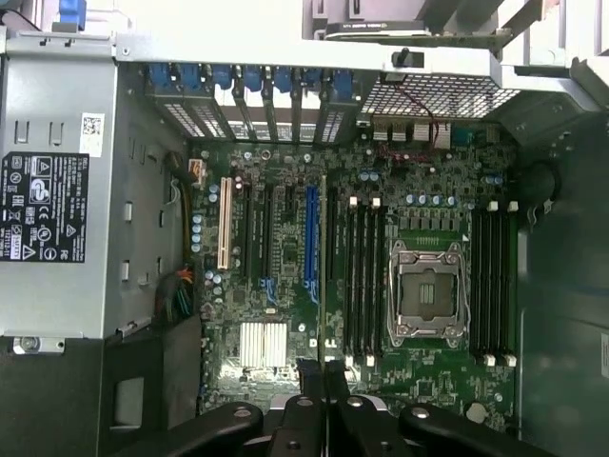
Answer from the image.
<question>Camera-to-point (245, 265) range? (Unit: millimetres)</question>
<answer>Around 357 millimetres.</answer>
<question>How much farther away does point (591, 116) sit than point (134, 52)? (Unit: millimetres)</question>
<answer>Around 35 millimetres.</answer>
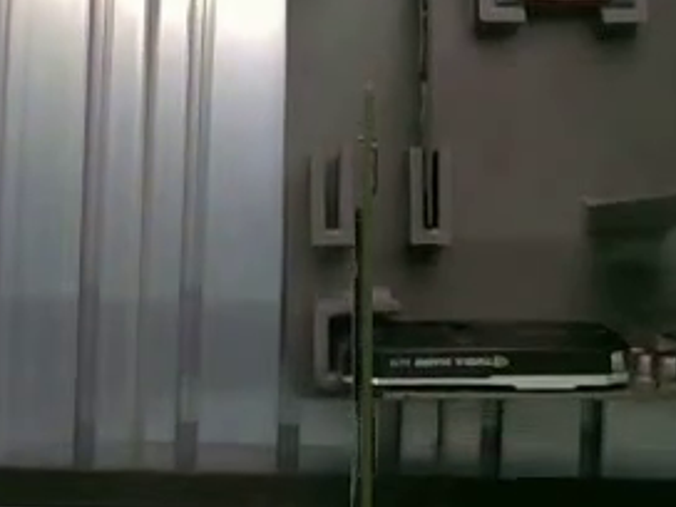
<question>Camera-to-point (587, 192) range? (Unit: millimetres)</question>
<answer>Around 383 millimetres.</answer>
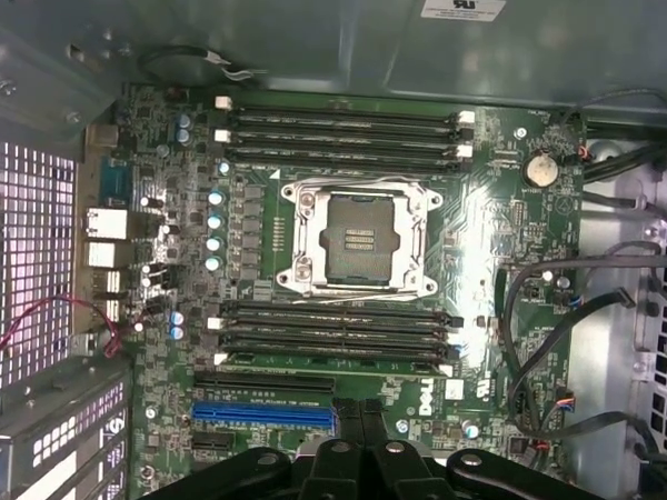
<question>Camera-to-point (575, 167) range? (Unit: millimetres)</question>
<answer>Around 281 millimetres.</answer>
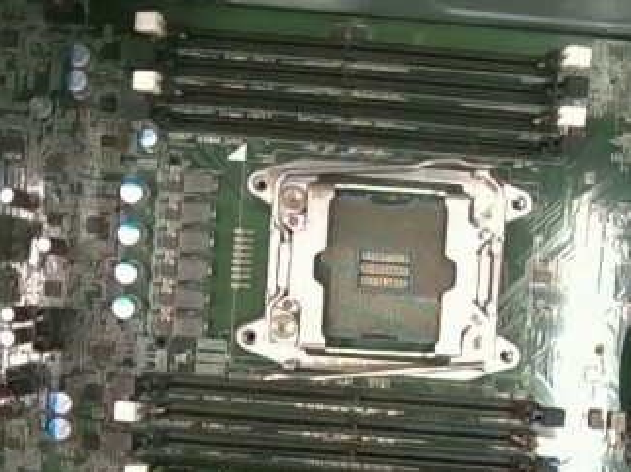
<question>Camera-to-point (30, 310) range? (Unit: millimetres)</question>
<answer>Around 284 millimetres.</answer>
